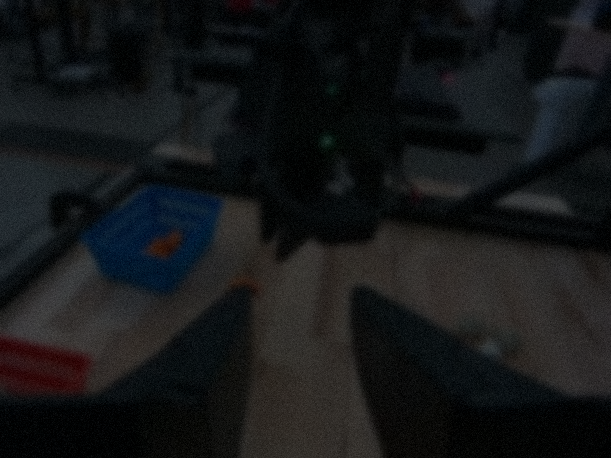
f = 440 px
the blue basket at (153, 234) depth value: 57.0 cm
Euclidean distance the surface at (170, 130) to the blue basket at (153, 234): 293.6 cm
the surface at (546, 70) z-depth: 414.3 cm
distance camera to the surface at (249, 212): 65.6 cm
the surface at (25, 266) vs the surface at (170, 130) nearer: the surface at (25, 266)
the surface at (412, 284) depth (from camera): 54.8 cm
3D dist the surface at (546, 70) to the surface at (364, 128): 430.9 cm
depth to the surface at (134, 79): 396.8 cm
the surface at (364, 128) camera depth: 60.9 cm
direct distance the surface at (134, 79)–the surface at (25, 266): 401.8 cm
